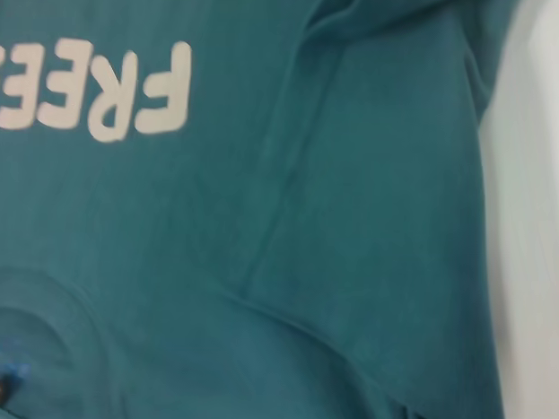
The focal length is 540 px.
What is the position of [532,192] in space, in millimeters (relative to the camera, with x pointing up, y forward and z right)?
(6, 203, 94)

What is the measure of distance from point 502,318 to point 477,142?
6.8 centimetres

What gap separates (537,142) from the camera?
204mm

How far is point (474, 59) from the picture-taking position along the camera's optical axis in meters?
0.218

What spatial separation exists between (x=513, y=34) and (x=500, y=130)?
3.8 cm

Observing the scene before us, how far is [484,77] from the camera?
0.707 feet

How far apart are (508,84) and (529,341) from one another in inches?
3.82

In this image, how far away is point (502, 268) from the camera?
204mm

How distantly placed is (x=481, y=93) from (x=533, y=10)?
36 millimetres

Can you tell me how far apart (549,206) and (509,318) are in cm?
4.3

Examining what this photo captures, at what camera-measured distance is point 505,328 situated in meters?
0.201

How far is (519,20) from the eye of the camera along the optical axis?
21.2cm

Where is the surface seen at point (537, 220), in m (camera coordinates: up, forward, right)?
(-0.004, 0.201, 0.095)

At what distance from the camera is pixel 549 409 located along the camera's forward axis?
0.190 metres

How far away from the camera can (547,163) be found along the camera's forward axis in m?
0.201

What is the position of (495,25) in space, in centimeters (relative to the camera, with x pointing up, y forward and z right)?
(7.2, 21.5, 8.5)

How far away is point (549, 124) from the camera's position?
203 millimetres
